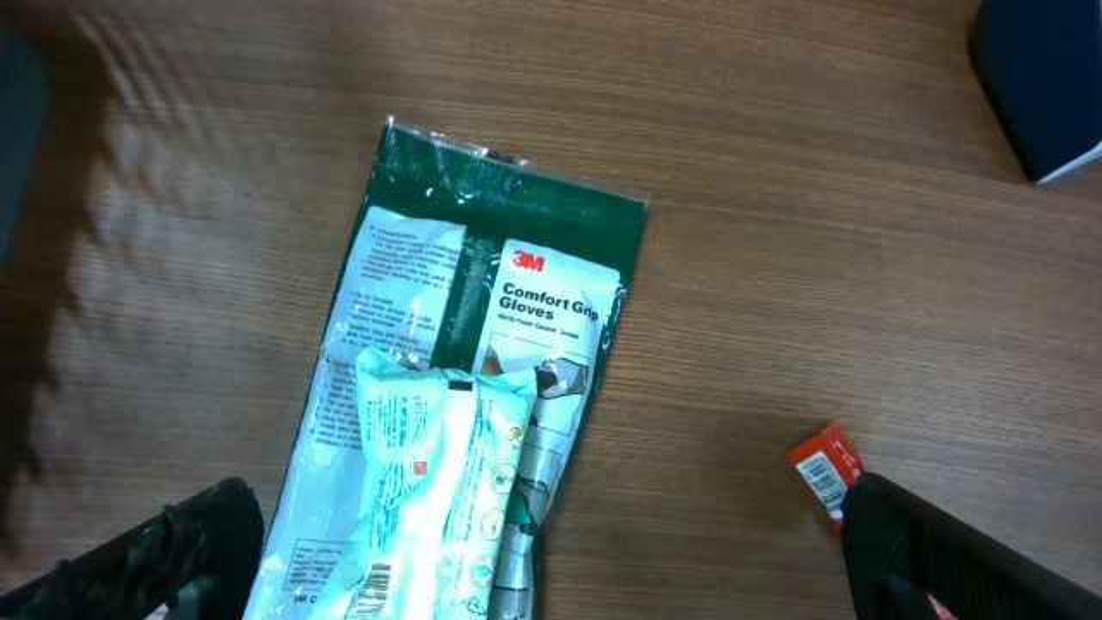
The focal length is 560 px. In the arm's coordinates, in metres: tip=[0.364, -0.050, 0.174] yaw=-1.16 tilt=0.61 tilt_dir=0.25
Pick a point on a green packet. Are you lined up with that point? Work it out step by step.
Green packet: pixel (488, 272)
Going straight down, the gripper lands at: (510, 438)
Offset right in the image: about -0.011 m
Offset up in the image: about 0.077 m
Image right, in the arm's axes = (cos(yaw), sin(yaw)) = (cos(-1.16), sin(-1.16)) = (0.399, -0.917)
Image up, in the arm's axes = (-sin(yaw), cos(yaw)) = (0.917, 0.399)
Move = offset right * image right + offset up * image up = -0.011 * (0.399, -0.917) + 0.077 * (0.917, 0.399) = (0.066, 0.041) m
Target = tip + move = (0.364, -0.050) + (0.066, 0.041) = (0.430, -0.009) m
Distance to move = sqrt(0.066^2 + 0.041^2) = 0.078 m
Lined up (within 0.02 m)? 0.078 >= 0.02, so no
